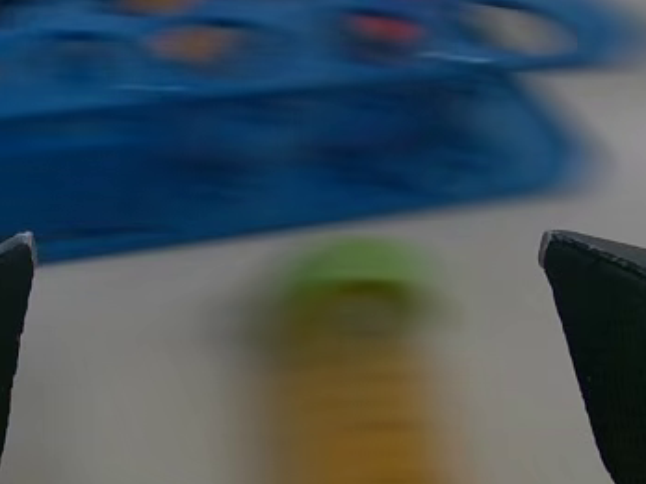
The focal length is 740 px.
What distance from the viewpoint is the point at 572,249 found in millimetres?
99

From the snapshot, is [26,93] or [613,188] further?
[613,188]

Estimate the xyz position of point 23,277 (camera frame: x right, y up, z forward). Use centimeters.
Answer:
(-3.9, -0.5, 9.2)

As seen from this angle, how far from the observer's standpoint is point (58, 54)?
0.158 meters

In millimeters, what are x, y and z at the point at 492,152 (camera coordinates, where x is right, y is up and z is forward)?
(45, 24, 204)

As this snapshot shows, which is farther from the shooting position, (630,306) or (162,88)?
(162,88)

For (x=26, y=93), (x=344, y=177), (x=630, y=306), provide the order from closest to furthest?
(x=630, y=306), (x=26, y=93), (x=344, y=177)

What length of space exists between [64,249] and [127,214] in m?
0.018

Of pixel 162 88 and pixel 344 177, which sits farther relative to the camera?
pixel 344 177

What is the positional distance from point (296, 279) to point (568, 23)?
0.100 metres

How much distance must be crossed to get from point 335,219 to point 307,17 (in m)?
0.051

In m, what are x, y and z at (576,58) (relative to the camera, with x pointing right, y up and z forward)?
(0.058, 0.043, 0.177)

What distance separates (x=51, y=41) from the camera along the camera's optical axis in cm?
16.1

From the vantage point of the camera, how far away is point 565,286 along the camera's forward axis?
3.99 inches

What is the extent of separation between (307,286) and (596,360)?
6.1cm

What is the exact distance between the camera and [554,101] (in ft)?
0.763

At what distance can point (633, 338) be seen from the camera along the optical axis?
86 mm

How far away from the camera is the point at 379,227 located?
0.627 ft

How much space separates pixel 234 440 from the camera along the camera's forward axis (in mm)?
141

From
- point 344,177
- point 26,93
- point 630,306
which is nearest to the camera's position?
point 630,306

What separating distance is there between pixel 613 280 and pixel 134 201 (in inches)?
4.31

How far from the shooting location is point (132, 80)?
152 millimetres
